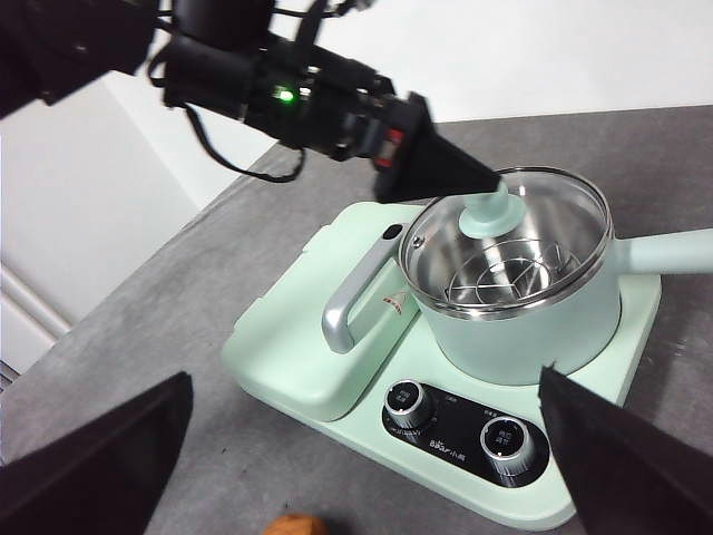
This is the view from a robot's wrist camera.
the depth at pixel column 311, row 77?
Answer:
Around 297 millimeters
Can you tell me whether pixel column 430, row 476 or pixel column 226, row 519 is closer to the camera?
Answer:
Pixel column 430, row 476
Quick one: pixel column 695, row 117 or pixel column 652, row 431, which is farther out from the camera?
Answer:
Pixel column 695, row 117
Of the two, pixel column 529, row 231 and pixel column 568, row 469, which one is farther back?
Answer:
Pixel column 529, row 231
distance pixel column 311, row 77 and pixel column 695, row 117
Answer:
Around 563 millimeters
